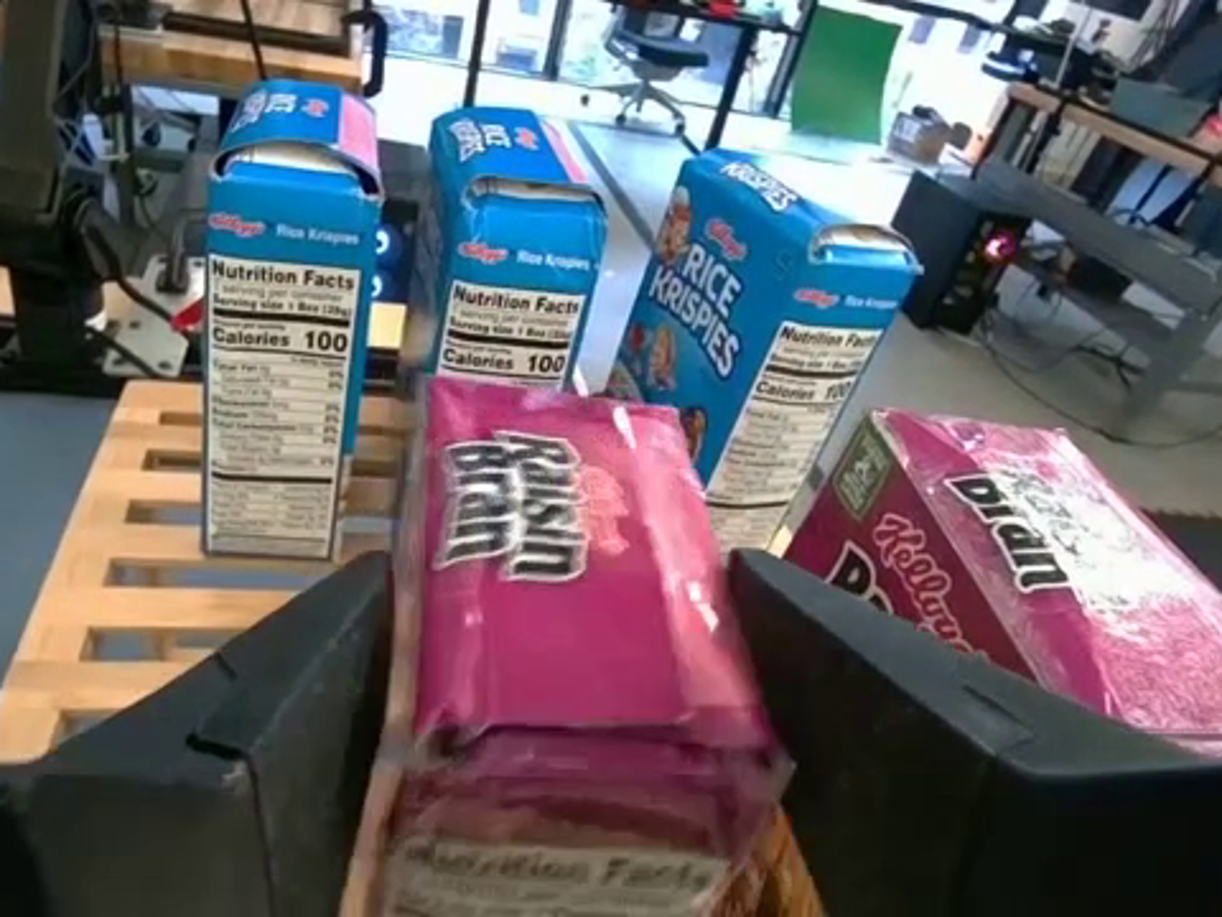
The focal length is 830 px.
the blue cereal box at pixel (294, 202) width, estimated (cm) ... 3.9
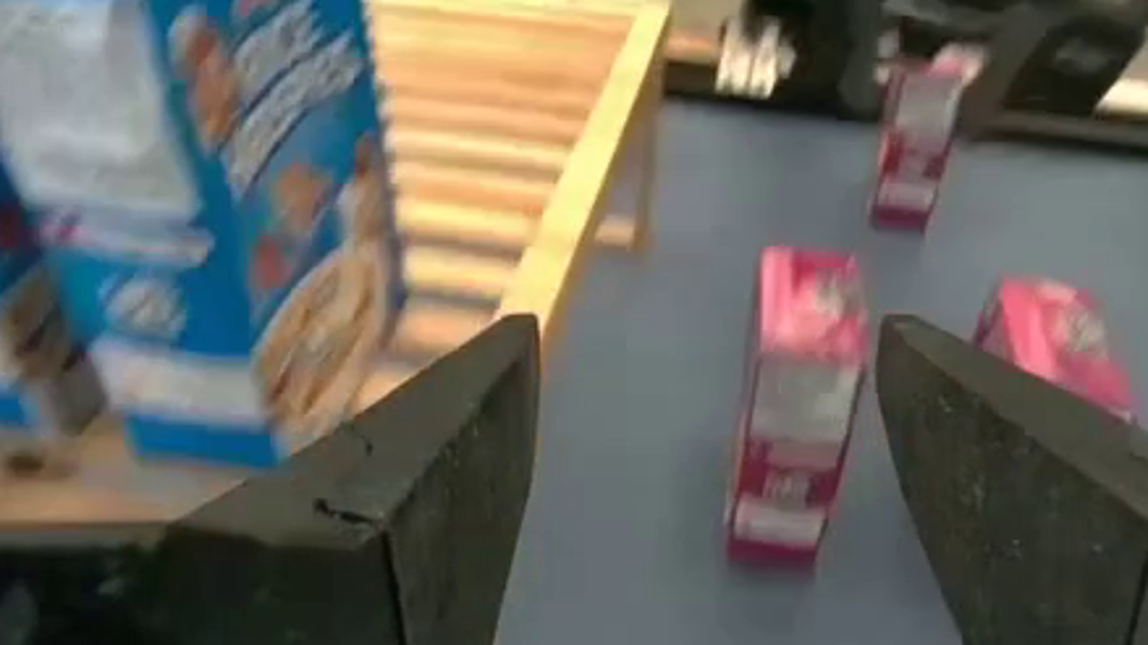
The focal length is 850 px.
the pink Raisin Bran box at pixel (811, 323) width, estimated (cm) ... 4.2
